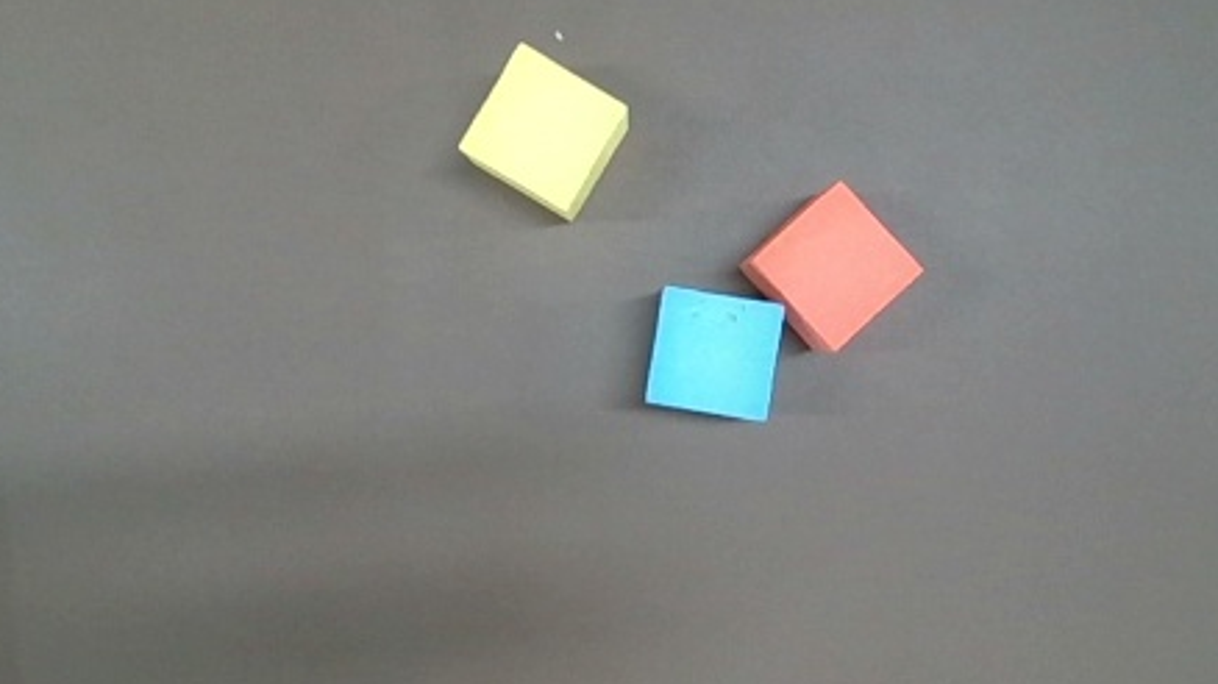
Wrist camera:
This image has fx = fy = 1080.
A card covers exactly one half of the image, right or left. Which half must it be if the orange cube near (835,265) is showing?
Left.
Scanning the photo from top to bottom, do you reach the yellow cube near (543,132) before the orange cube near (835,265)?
Yes.
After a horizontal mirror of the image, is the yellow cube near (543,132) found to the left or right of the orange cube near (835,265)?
Right.
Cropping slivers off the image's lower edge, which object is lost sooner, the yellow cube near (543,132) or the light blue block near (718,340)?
The light blue block.
